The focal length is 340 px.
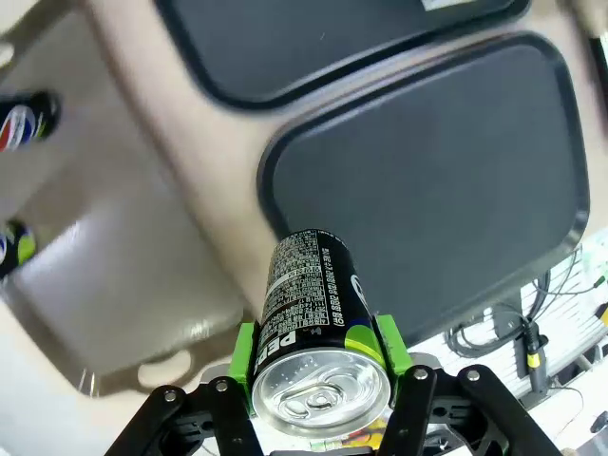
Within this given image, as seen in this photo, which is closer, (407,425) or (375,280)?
(407,425)

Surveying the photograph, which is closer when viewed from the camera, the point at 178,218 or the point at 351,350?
the point at 351,350

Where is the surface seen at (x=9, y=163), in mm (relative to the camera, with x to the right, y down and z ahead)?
(-302, -71, 256)

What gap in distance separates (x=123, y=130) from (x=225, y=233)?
0.130 m

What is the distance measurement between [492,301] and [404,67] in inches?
10.69

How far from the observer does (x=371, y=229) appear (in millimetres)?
311

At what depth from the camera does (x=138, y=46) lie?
0.772ft

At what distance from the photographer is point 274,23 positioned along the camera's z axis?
23.9 centimetres

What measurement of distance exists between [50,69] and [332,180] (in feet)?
0.934

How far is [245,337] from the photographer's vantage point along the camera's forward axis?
132 mm

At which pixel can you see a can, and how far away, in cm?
(309, 295), 13.2 cm

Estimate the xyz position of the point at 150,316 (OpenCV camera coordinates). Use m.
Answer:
(-0.161, 0.088, 0.330)

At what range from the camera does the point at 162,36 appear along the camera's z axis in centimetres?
23.5

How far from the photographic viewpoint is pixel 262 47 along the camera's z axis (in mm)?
246

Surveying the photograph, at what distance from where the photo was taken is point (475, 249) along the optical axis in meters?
0.329

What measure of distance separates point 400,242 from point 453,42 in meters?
0.194

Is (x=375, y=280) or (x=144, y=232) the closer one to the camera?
(x=144, y=232)

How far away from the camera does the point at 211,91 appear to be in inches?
10.03
